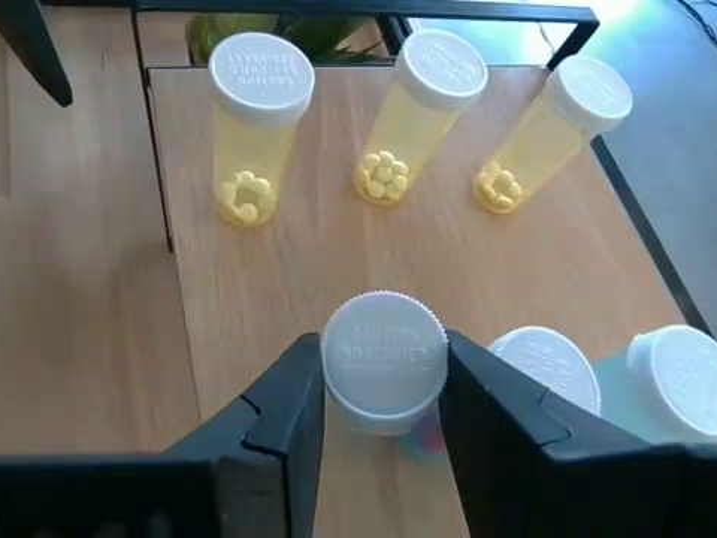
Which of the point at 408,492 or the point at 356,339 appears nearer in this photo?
the point at 356,339

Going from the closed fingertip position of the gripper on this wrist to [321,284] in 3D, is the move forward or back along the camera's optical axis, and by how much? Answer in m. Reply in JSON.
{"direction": "forward", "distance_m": 0.055}

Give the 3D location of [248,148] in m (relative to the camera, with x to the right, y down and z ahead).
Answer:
(-0.031, -0.033, 0.133)

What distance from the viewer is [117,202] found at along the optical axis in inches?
12.22

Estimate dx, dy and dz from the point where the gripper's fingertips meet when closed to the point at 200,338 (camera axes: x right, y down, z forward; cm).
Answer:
(-5.4, 0.3, 3.8)

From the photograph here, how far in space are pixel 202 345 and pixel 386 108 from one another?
93 mm

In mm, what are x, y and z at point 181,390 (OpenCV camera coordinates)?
(-102, 70, 274)

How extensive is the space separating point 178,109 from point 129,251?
14.9 cm

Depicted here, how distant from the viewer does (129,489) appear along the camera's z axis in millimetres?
34

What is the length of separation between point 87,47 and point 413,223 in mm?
320

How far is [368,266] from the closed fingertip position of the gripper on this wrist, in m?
0.066

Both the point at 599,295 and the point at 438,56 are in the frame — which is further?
the point at 599,295

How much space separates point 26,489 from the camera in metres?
0.034

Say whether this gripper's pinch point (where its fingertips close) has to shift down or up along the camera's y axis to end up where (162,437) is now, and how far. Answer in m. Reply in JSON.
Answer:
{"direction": "down", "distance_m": 0.074}

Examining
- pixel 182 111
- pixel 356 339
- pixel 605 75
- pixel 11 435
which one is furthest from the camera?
pixel 11 435

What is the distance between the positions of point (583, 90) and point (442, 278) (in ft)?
0.247

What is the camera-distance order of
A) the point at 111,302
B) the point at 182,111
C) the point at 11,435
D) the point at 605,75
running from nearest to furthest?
the point at 605,75 → the point at 182,111 → the point at 11,435 → the point at 111,302

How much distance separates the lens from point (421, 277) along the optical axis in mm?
177

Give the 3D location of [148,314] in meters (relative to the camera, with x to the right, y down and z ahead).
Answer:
(-0.127, 0.028, 0.287)

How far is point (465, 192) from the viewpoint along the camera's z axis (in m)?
0.200

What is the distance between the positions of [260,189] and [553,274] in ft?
0.390

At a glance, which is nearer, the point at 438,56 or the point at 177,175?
the point at 438,56

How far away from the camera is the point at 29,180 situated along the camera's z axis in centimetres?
30.0

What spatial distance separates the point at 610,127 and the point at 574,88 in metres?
0.017

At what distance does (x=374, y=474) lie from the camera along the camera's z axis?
0.144m

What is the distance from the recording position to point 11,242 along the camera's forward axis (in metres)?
0.281

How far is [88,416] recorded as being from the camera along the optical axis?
0.254 metres
